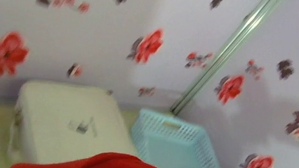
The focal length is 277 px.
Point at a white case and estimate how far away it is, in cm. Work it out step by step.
Position in the image: (65, 122)
Edges: (15, 121), (126, 124)
Span in the image = √((126 − 15)² + (124 − 121)²) = 111 px
Real span ≈ 23.9 cm
Distance = focal length × real span / span in the image = 277 × 23.9 / 111 = 59.6 cm
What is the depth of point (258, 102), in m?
0.86
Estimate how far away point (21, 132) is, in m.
0.53
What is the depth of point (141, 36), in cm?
71.6
